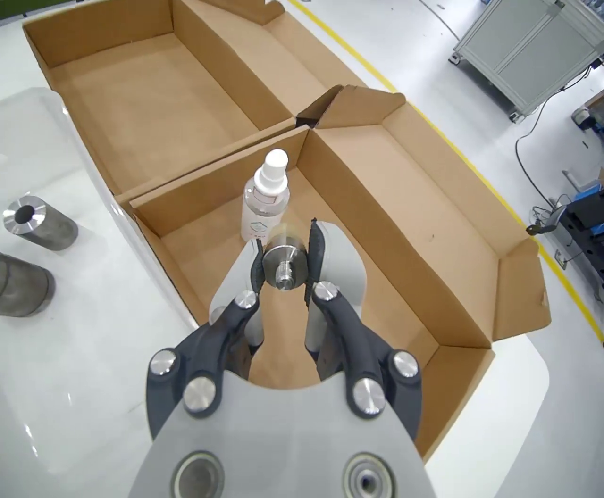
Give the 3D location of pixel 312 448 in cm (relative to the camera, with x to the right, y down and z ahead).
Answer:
(0.4, 4.6, 4.8)

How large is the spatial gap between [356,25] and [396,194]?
231.9 cm

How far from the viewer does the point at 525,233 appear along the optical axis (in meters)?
0.34

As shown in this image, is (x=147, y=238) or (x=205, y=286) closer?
(x=147, y=238)

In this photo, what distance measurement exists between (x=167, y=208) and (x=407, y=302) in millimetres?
299

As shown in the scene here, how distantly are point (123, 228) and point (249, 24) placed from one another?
46.1 cm

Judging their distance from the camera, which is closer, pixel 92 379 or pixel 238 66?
pixel 92 379

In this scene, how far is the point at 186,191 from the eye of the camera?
0.715 feet

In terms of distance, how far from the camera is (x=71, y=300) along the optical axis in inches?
8.39

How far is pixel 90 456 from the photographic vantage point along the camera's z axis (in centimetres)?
17.4

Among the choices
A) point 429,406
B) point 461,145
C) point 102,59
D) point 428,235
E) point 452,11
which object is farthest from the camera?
point 452,11

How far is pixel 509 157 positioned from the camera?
1.59 meters

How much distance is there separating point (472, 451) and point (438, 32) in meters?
3.43

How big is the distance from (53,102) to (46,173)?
9.7cm

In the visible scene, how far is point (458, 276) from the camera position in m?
0.25

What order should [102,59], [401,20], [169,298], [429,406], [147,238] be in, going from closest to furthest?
[169,298] → [147,238] → [429,406] → [102,59] → [401,20]

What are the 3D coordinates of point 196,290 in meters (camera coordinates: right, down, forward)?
(-0.102, 0.054, 0.237)

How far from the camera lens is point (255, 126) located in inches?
13.02

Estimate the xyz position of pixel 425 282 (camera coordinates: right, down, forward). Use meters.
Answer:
(0.150, 0.049, 0.249)

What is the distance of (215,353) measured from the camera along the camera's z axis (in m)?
0.07

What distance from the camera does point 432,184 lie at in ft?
1.20

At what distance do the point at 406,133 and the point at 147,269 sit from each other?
42.5 cm
